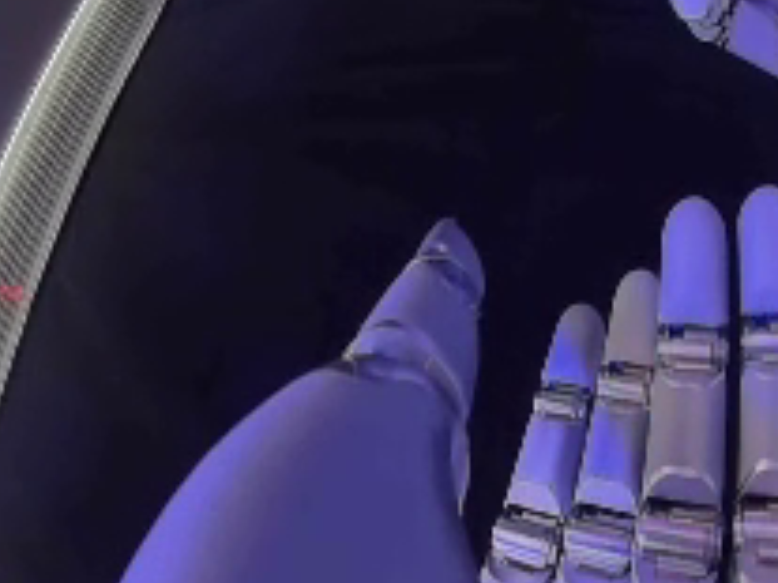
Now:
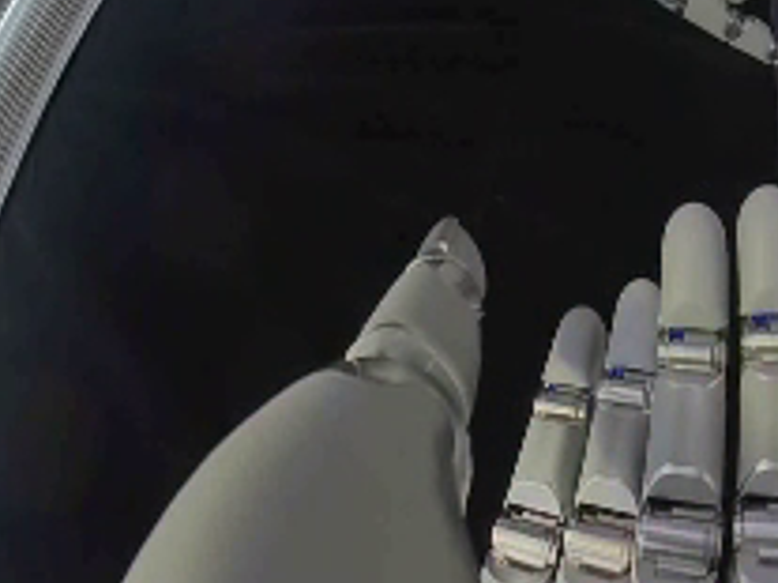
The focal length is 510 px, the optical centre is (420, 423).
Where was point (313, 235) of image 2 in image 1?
[358, 294]
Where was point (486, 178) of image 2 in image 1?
[532, 230]
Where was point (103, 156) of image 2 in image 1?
[143, 214]
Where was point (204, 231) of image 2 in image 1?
[247, 291]
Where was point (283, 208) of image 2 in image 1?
[326, 267]
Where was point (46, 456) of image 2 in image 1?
[94, 516]
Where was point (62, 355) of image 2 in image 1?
[107, 415]
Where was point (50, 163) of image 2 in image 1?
[91, 221]
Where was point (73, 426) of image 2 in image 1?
[120, 487]
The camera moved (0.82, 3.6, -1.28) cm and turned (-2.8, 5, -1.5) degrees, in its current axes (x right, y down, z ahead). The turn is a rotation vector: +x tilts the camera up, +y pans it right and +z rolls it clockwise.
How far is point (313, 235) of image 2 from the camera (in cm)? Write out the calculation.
In image 1: (358, 294)
Lens distortion: too large to triangulate
Depth by eye ≈ 78.5 cm
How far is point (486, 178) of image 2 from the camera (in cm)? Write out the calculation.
In image 1: (532, 230)
Lens distortion: too large to triangulate
Depth by eye ≈ 72.8 cm
